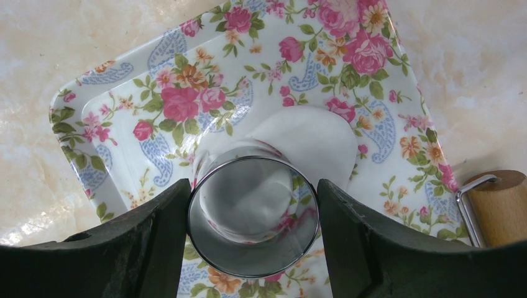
**I need the distance between the fingertips and the wooden handle @ (498, 198). (in millimetres) Just the number.**
140

**Project the fingertip-to-flowered tray @ (264, 56) vector onto the approach axis: how long is it (millimetres)? Just the number.**
75

**Q: lateral offset of the flowered tray @ (264, 56) from the end effector's fingertips. (in millimetres)**
5 right

